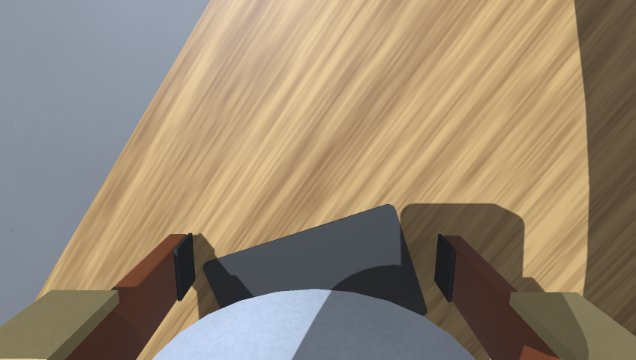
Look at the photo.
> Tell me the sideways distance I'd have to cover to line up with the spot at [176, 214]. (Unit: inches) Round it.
Something like 2 inches left.
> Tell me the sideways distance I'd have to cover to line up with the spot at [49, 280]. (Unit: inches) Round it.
Something like 5 inches left.
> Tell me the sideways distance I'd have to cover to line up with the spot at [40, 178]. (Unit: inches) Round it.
Something like 5 inches left.
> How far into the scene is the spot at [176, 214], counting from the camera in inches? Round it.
It's roughly 6 inches from the lens.
